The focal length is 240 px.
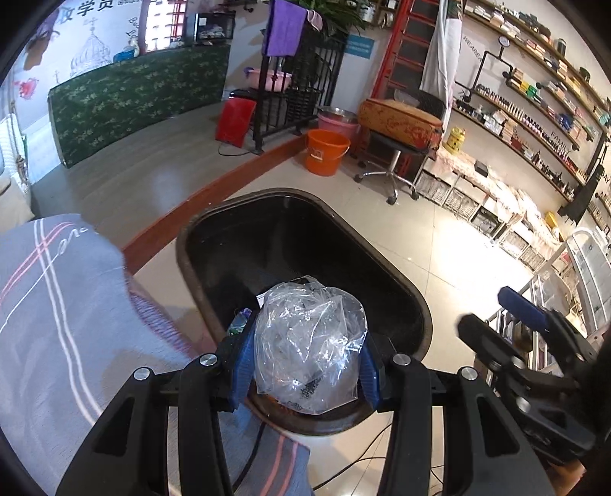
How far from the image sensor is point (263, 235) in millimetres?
363

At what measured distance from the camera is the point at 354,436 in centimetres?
58.2

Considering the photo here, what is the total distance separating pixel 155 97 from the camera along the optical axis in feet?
4.623

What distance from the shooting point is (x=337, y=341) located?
0.094 metres

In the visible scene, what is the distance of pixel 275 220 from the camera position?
1.167 ft

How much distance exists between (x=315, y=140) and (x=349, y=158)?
1.842 ft

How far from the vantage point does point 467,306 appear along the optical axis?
3.351 feet

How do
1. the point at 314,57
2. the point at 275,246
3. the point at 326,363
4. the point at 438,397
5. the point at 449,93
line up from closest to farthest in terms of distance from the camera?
the point at 438,397, the point at 326,363, the point at 275,246, the point at 449,93, the point at 314,57

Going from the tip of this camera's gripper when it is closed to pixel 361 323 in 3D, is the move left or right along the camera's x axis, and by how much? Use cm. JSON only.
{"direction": "right", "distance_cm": 2.5}

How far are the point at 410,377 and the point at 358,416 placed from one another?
118 mm

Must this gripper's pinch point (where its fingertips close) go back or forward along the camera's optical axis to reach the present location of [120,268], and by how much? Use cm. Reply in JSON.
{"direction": "forward", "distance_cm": 2.7}

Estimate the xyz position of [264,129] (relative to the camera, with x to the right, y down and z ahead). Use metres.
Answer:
(-0.264, -0.787, 1.292)

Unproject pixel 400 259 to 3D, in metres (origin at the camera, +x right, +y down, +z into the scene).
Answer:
(0.485, 0.016, 1.155)

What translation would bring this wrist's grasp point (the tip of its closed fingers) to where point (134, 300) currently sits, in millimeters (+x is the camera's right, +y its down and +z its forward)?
(-131, -1, 11)

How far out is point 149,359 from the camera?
11.5cm

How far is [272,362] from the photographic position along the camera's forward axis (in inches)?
3.63

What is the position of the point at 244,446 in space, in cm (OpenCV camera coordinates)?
(-4.0, 12.2, 10.9)

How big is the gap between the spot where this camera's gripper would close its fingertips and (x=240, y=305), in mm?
360

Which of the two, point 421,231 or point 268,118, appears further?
point 421,231

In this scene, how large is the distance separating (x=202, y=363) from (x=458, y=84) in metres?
2.121

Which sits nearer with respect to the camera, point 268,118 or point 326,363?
point 326,363

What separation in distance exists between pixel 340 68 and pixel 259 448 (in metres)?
2.308

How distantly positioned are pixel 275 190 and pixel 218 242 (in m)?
0.112

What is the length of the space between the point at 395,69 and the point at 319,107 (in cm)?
73.0

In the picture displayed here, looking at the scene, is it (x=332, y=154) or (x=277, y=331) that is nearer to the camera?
(x=277, y=331)

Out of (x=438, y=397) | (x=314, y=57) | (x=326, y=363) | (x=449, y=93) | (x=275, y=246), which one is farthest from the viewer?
(x=314, y=57)

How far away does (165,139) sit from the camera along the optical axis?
4.480ft
